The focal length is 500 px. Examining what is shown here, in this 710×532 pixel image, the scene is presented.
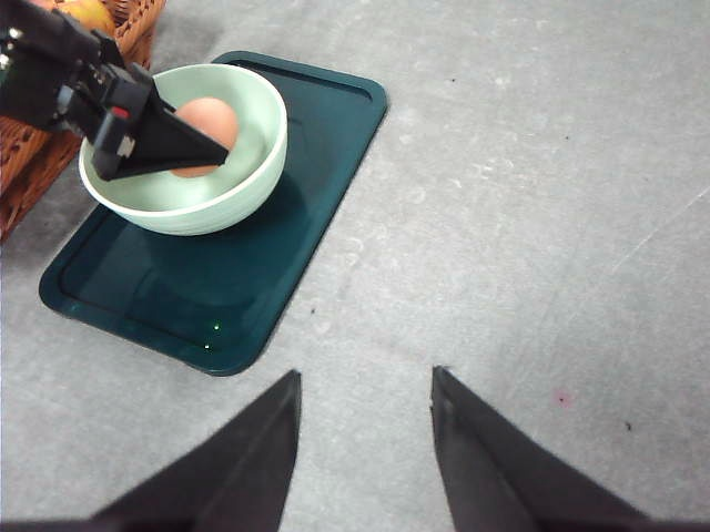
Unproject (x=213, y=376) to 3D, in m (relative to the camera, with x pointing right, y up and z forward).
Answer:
(-0.092, -0.068, 0.308)

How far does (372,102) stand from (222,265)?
182 millimetres

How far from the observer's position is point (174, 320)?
1.061 ft

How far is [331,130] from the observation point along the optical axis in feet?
1.315

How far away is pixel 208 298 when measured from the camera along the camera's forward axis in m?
0.330

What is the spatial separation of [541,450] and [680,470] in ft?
0.803

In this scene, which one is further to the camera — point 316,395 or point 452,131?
point 452,131

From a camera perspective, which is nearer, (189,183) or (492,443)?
(492,443)

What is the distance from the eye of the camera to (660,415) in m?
0.285

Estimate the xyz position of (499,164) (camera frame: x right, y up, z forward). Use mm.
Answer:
(102, 76, 380)

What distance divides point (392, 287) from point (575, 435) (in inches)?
5.41

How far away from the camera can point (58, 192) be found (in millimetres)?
387

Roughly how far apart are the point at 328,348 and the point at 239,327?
0.193 ft

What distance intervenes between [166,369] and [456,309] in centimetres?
18.5

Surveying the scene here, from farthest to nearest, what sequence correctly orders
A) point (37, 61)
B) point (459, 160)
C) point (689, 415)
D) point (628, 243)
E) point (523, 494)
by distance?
point (459, 160), point (628, 243), point (689, 415), point (37, 61), point (523, 494)

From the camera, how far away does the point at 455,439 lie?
0.324 ft

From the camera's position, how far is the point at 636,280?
0.327m

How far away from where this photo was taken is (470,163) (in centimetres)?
38.3

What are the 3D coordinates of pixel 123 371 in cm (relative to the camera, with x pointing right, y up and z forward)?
(-14.9, -6.6, 31.2)

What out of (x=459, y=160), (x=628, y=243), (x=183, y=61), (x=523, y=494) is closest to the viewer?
(x=523, y=494)

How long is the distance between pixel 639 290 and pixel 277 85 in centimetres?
32.1

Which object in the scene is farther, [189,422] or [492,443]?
[189,422]

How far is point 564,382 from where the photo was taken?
29.6 cm
